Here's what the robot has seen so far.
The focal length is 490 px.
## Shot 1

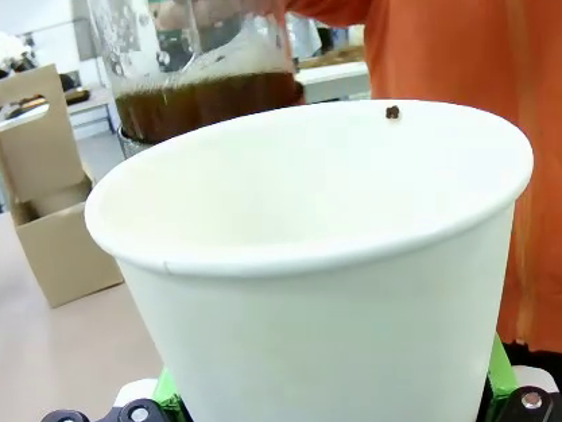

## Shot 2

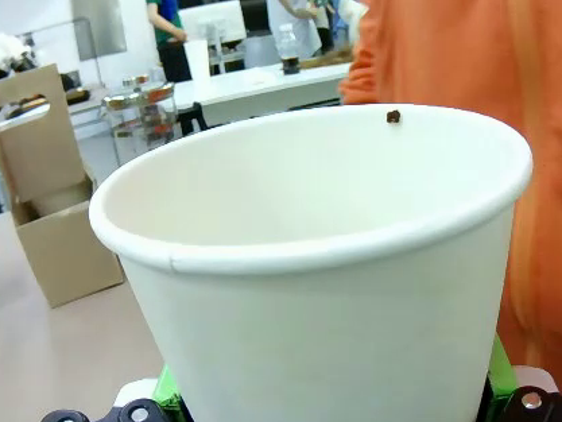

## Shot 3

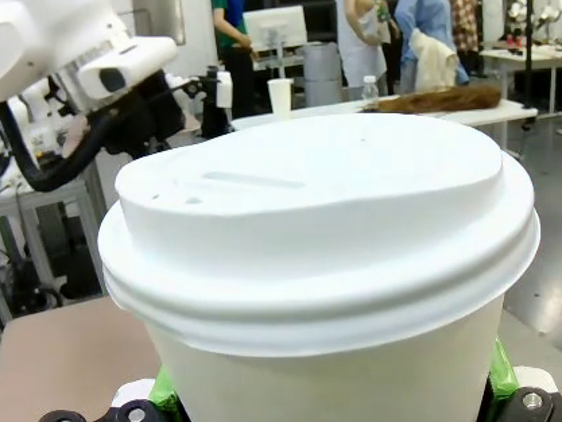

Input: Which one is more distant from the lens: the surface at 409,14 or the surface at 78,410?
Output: the surface at 409,14
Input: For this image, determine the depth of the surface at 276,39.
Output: about 4831 mm
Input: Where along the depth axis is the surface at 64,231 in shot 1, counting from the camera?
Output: about 439 mm
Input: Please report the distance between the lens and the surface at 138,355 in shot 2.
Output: about 366 mm
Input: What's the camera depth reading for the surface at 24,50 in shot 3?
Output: about 388 mm
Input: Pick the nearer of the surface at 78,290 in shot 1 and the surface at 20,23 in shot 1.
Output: the surface at 78,290 in shot 1
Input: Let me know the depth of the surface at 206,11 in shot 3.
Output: about 5920 mm
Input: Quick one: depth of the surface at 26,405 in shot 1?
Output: about 321 mm
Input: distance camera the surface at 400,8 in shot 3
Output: about 2617 mm
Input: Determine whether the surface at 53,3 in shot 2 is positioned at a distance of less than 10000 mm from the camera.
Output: yes
